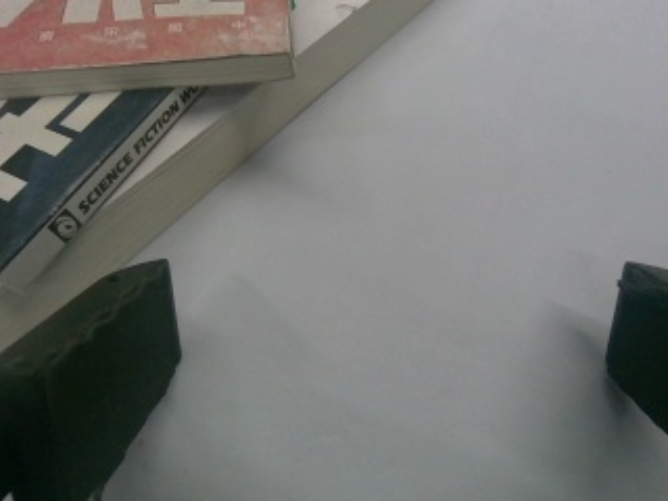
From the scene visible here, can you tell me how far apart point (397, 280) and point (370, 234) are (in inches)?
0.54

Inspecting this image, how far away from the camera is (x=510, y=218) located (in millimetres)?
113

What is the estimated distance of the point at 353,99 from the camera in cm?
13.3

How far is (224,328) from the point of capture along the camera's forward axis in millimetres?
101

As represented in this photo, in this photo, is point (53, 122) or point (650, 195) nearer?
point (53, 122)

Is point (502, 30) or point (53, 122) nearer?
point (53, 122)

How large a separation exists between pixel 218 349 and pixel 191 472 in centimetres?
2.4

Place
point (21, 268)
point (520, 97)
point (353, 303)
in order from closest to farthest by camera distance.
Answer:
1. point (21, 268)
2. point (353, 303)
3. point (520, 97)

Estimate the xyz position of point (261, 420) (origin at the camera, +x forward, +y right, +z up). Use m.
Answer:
(0.092, -0.014, -0.034)

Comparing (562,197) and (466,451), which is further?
(562,197)

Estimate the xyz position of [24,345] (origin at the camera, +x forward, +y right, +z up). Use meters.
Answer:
(0.060, -0.040, -0.012)

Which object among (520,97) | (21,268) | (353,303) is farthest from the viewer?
(520,97)

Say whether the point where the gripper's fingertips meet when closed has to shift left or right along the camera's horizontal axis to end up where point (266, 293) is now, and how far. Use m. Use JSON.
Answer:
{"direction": "left", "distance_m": 0.029}

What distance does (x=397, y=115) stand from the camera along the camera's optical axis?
0.130 meters

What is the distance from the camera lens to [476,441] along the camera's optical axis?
0.089 m

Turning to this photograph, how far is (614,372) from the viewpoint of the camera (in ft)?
0.293

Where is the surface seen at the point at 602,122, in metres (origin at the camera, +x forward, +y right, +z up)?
(0.128, 0.078, 0.037)

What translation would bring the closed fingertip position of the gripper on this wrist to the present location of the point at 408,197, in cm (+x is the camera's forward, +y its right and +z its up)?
(0.5, 0.6, 2.2)

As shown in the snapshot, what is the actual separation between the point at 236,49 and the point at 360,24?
4.8 cm

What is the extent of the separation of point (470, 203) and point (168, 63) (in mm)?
77

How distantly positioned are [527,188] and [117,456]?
0.353 ft

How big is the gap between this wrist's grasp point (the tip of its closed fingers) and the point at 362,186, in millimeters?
26

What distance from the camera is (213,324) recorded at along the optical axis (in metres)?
0.101

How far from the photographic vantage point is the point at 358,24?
0.126 metres

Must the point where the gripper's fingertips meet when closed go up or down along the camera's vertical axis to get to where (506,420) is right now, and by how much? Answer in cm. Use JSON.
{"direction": "down", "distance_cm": 2.6}

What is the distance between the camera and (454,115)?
0.130m
